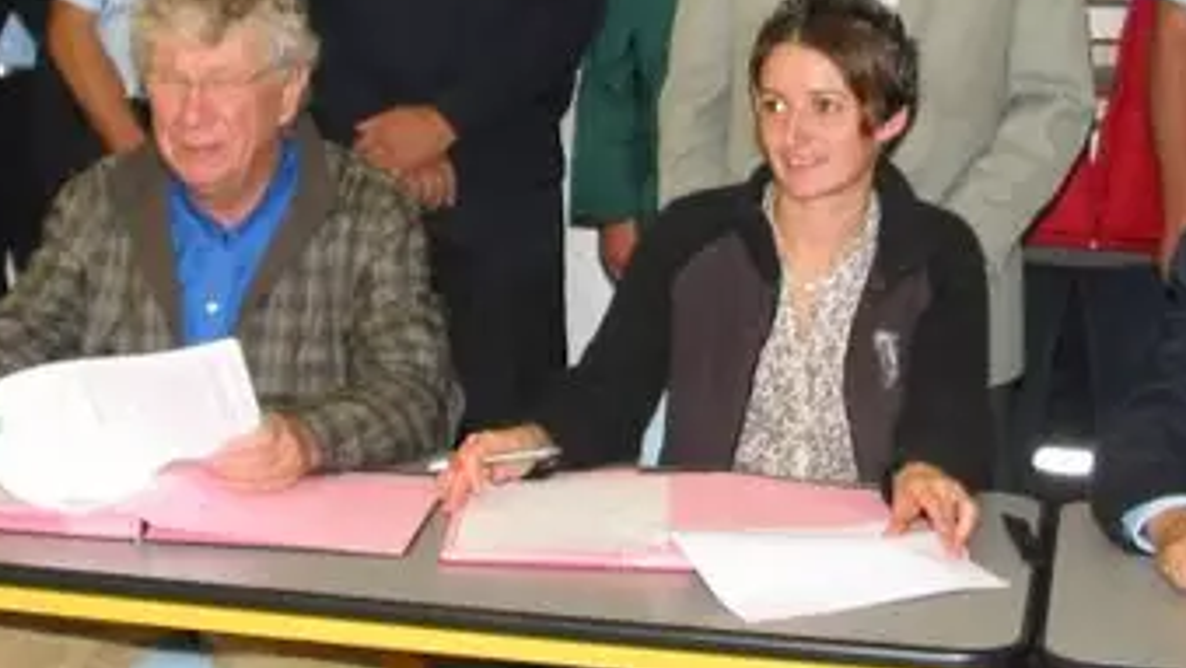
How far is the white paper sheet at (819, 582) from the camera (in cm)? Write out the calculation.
Edge pixels: (699, 578), (995, 574)
Real size across the view ≈ 30.3 cm
Apparent size = √((995 - 699)² + (578 - 574)²) = 296 px
Focal length ≈ 2450 px
Distance = focal length · real size / apparent size = 2450 · 30.3 / 296 = 250.8 cm
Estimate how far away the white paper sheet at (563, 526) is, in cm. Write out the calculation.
Edge pixels: (447, 523), (672, 523)
Real size across the view ≈ 24.3 cm
Apparent size = 672 - 447 = 225 px
Distance = focal length · real size / apparent size = 2450 · 24.3 / 225 = 264.6 cm
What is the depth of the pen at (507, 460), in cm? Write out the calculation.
Edge pixels: (425, 467), (555, 459)
Real size across the view ≈ 15.0 cm
Apparent size = √((555 - 425)² + (467 - 459)²) = 130 px
Distance = focal length · real size / apparent size = 2450 · 15.0 / 130 = 282.7 cm
